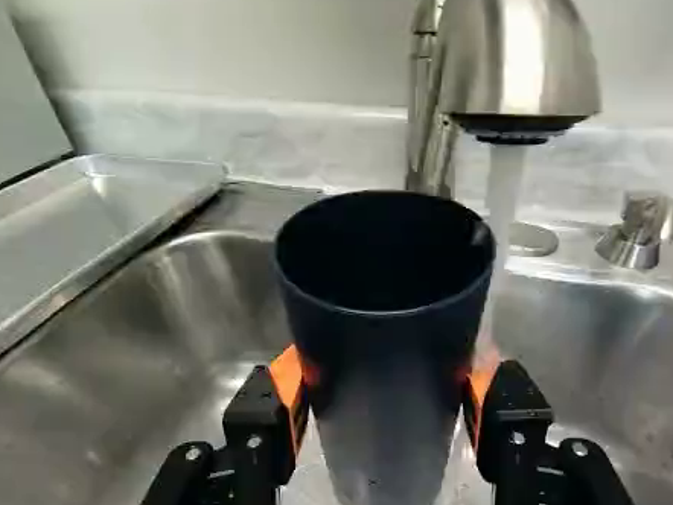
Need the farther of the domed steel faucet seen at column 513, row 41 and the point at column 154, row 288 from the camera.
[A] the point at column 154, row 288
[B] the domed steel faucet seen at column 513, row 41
[A] the point at column 154, row 288
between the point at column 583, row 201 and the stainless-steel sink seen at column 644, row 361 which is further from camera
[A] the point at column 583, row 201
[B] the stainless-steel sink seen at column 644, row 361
[A] the point at column 583, row 201
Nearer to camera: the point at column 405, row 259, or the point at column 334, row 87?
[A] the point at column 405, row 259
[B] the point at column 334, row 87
[A] the point at column 405, row 259
